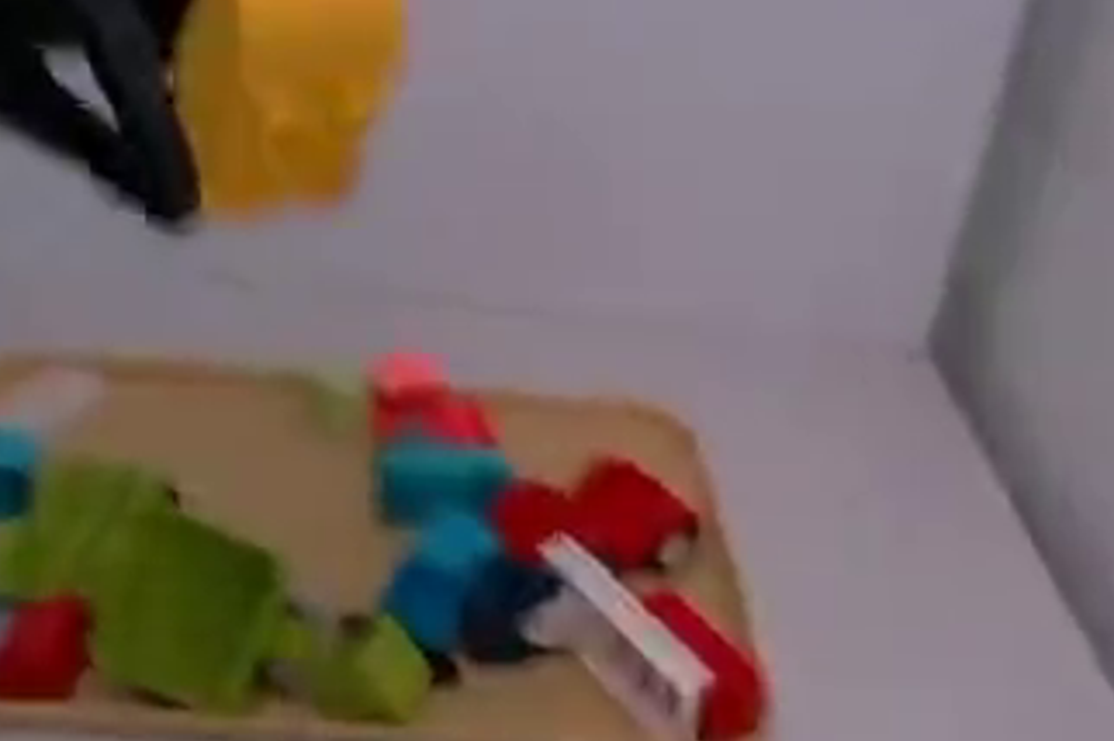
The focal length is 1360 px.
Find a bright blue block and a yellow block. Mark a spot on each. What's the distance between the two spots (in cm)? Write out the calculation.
Bright blue block: pixel (5, 451), depth ≈ 59.8 cm
Yellow block: pixel (292, 36), depth ≈ 21.0 cm
Offset in the image plane ≈ 21.2 cm
Depth offset = 59.8 - 21.0 = 38.8 cm
Distance = sqrt(offset in the image plane^2 + depth offset^2) = sqrt(21.2^2 + 38.8^2) = 44.2 cm
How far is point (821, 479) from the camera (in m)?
0.739
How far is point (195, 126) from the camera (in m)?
0.227
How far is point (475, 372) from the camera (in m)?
0.793
